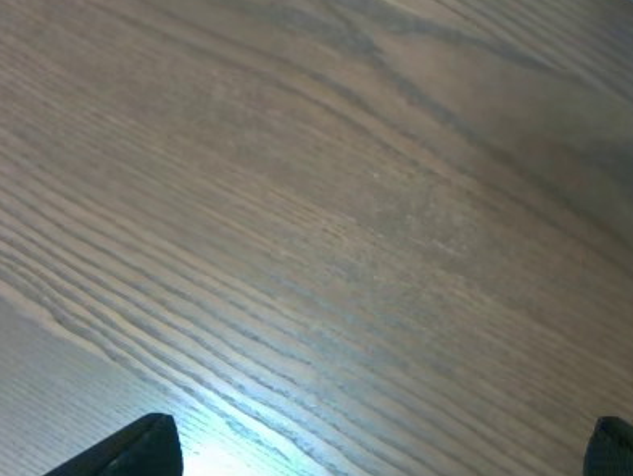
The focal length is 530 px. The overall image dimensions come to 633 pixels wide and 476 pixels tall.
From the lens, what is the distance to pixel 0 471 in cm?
33.4

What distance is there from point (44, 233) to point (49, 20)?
140 millimetres

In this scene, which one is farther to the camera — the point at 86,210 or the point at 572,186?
the point at 86,210

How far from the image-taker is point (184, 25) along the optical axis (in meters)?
0.353

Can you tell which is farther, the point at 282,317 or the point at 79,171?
the point at 79,171

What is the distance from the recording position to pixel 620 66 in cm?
31.6

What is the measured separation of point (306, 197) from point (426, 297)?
0.096 metres

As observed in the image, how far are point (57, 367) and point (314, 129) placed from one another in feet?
0.709

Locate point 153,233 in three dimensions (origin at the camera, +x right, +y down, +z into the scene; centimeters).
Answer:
(-10.0, -0.3, 33.9)

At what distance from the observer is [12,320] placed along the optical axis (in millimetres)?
345

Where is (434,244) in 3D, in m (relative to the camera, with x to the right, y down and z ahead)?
(0.073, 0.004, 0.316)

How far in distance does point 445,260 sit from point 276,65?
0.163 metres

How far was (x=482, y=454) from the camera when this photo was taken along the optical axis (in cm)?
29.8

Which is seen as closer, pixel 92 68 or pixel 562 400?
pixel 562 400

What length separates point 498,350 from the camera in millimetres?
304

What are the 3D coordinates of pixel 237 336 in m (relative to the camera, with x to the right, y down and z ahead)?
(-0.047, 0.060, 0.325)

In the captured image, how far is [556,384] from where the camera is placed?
297 mm

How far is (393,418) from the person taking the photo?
30.7cm

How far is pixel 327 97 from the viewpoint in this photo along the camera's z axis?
33.5 centimetres

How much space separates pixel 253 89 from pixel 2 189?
0.171m

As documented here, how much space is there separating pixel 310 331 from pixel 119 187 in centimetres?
15.0
